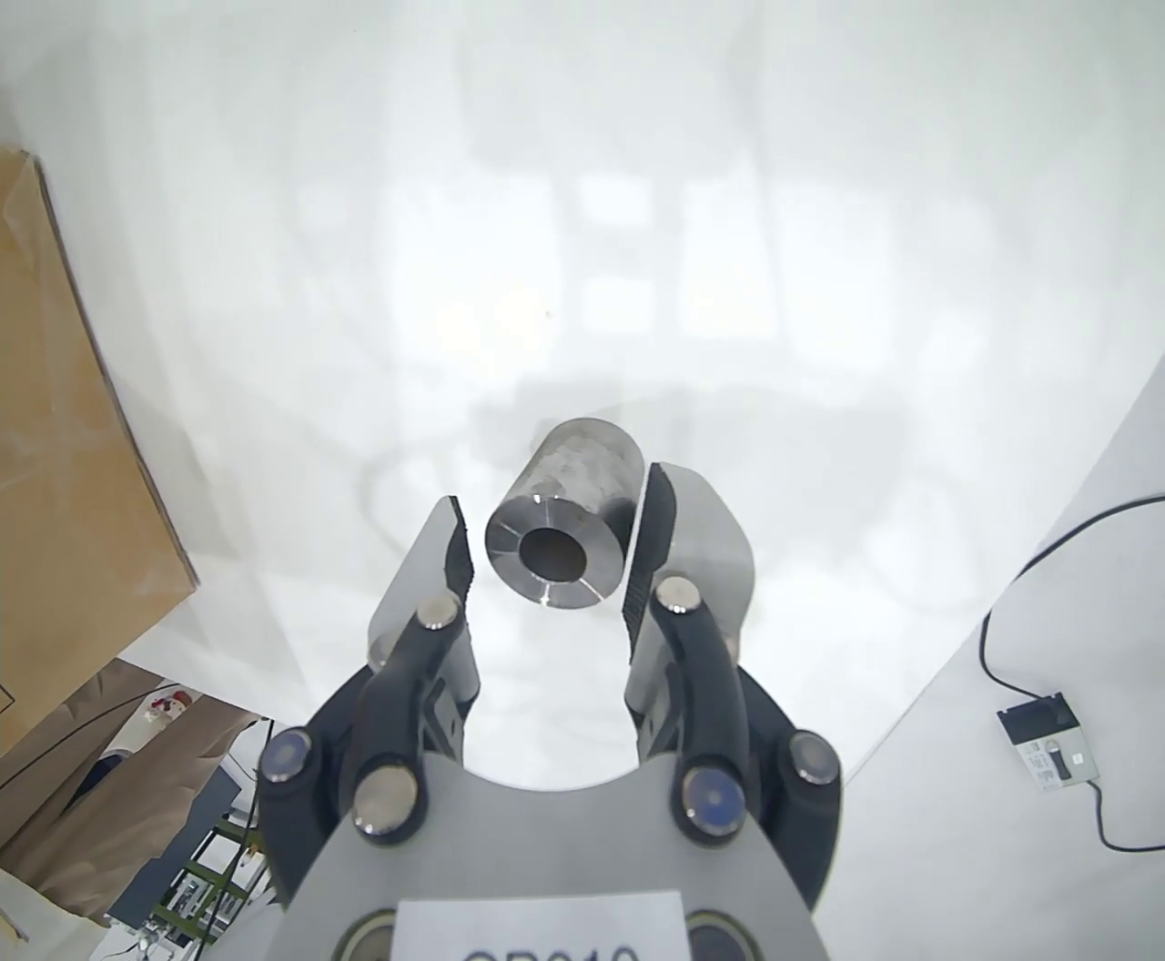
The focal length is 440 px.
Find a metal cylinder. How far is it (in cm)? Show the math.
Position in the image: (560, 531)
Endpoints: (504, 498), (632, 525)
Size in the image = √((632 - 504)² + (525 - 498)²) = 131 px
True size ≈ 3.3 cm
Distance = focal length × true size / size in the image = 440 × 3.3 / 131 = 11.1 cm
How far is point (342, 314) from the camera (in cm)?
15.0
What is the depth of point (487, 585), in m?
0.204
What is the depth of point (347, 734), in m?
0.071
